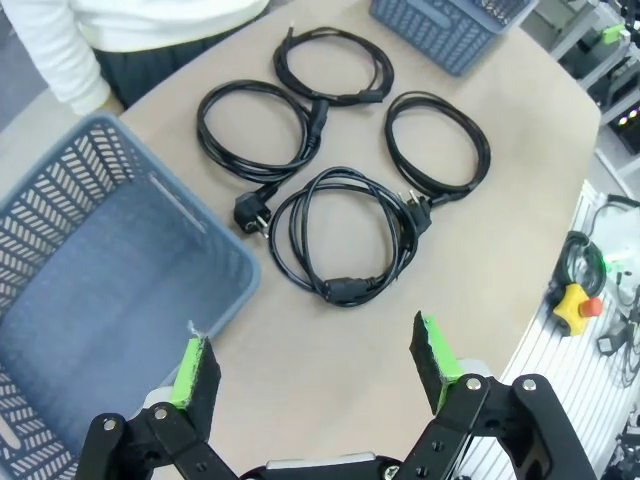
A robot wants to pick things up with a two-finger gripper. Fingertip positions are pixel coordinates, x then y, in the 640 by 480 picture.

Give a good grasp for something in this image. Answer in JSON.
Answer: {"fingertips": [[455, 133], [477, 121]]}

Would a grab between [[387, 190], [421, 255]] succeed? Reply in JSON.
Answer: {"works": false, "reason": "slips"}

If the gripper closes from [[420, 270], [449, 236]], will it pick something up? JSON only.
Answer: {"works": false, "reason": "misses"}

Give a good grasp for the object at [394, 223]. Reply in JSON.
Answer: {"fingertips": [[370, 228], [427, 252]]}

